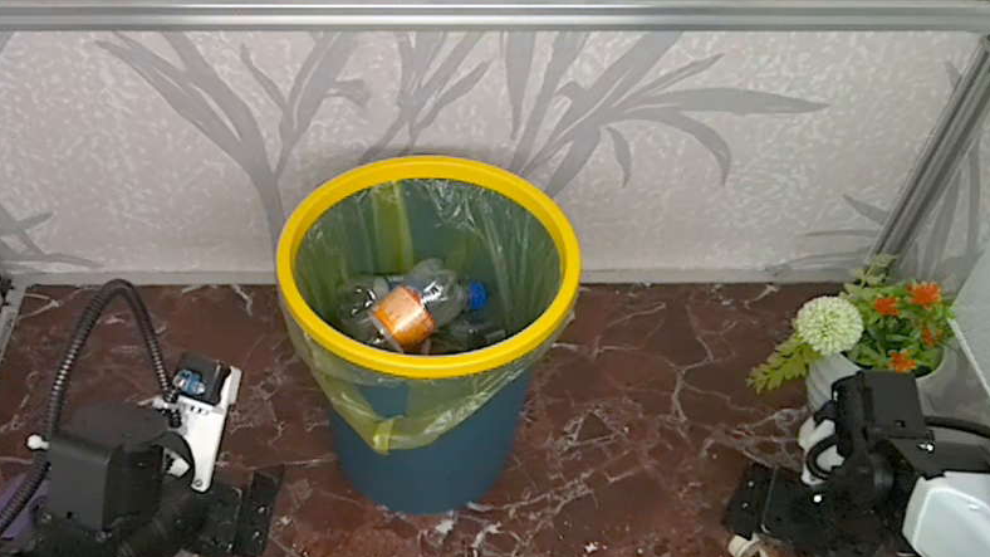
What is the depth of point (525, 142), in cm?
113.3
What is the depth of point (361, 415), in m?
0.86
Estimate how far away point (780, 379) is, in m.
1.01
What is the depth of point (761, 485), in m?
0.83
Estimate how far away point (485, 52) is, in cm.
103.9
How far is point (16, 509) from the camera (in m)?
0.56
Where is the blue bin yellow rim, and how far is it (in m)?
(418, 433), 0.825 m
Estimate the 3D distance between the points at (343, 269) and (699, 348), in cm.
49.7
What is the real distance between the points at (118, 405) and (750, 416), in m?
0.79
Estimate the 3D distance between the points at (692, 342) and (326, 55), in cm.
57.6
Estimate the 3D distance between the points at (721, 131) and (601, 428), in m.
0.39
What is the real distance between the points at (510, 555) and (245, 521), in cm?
38.9
